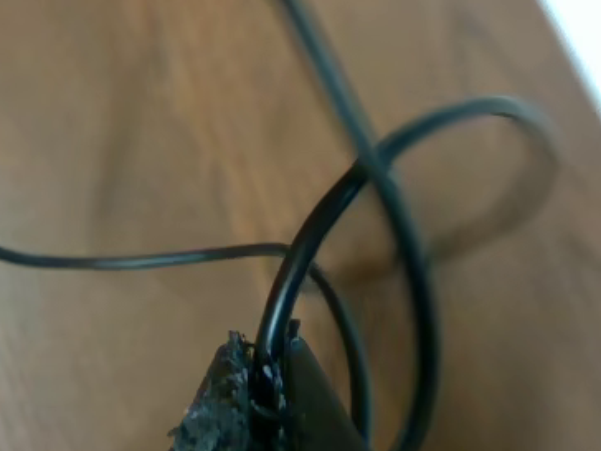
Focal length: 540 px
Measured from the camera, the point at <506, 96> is 17 inches away.
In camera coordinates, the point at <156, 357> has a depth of 11 inches.
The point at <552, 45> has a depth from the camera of 18 inches.
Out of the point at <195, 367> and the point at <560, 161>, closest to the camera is the point at <195, 367>.
